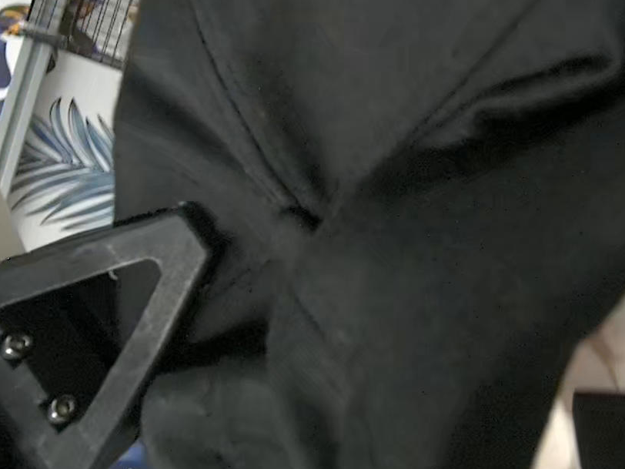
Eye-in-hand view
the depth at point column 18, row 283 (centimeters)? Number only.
16.1
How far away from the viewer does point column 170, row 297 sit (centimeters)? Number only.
15.1
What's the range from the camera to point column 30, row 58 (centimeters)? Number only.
66.1
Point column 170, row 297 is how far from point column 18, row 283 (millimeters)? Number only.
44
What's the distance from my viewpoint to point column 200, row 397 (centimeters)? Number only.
15.2
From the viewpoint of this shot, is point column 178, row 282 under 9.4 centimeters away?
No.
